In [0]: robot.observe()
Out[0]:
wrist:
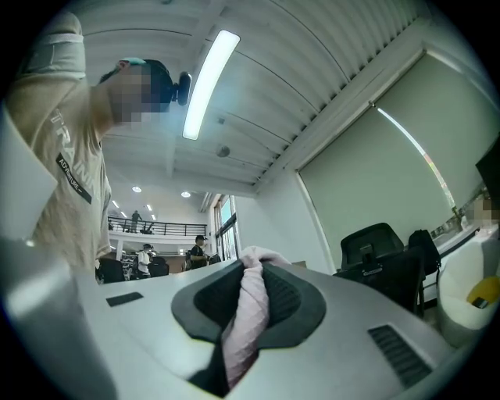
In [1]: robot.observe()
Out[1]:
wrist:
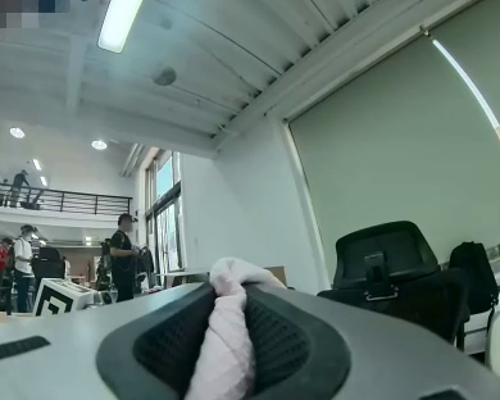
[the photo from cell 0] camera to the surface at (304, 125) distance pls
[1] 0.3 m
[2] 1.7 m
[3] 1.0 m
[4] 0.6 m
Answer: 2
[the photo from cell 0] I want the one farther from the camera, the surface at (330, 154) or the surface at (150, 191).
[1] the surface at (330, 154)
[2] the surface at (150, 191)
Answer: 2
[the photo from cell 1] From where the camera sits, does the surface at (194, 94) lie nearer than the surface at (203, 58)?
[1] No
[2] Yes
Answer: 1
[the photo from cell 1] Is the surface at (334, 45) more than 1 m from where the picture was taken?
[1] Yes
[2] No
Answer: 1
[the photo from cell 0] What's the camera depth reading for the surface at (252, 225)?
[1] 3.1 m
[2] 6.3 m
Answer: 1
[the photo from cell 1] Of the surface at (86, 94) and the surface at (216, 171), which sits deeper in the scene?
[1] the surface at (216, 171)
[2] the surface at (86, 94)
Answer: 1
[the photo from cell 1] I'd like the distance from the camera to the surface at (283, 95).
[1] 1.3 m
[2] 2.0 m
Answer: 2
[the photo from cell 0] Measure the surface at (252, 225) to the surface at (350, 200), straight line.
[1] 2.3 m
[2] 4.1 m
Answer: 1
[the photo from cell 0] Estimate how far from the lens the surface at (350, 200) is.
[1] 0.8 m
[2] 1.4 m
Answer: 2
